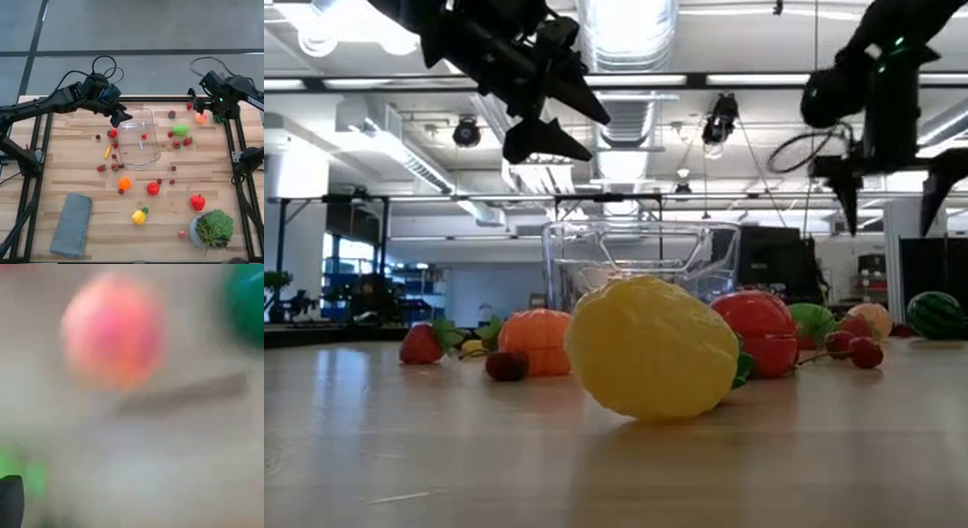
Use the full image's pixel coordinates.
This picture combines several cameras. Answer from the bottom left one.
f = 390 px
Prompt: What's the grasp width for the peach at <112, 330> (cm)? Return JSON.
Response: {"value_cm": 5.2}

